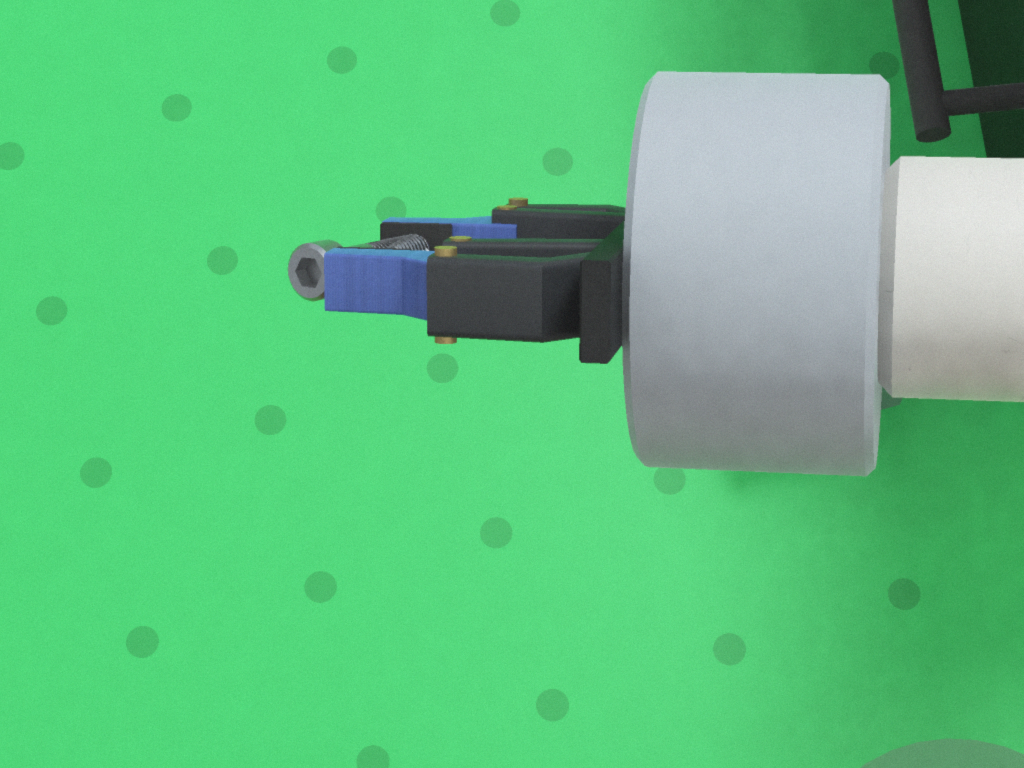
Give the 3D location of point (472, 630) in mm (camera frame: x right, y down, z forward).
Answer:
(-12, 77, 774)

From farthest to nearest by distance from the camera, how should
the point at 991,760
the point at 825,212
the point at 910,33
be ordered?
the point at 910,33 → the point at 991,760 → the point at 825,212

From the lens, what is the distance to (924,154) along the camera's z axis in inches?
32.48

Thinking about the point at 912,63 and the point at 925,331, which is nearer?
the point at 925,331

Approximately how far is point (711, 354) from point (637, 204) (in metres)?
0.033

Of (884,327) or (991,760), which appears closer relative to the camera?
(884,327)

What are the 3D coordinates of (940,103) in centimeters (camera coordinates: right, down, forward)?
(13.0, -8.5, 74.9)

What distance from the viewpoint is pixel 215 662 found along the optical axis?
2.531 feet

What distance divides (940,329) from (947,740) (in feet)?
0.823

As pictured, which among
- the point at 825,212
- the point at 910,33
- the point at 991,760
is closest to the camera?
the point at 825,212

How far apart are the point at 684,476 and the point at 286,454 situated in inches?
5.02

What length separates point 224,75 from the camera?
0.837m

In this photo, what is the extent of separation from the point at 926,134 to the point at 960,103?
14mm

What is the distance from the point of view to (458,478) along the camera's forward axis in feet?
2.592

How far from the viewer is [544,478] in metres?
0.790

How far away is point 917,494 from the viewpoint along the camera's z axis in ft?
2.582

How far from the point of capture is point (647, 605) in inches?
30.56

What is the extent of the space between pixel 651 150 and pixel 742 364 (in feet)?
0.151

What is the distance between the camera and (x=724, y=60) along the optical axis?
83.7 cm

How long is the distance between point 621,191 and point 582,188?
0.043 ft

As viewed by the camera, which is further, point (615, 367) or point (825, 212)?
point (615, 367)

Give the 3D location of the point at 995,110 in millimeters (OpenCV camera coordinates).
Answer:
(147, -83, 754)

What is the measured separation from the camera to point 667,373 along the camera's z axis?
48.9 cm
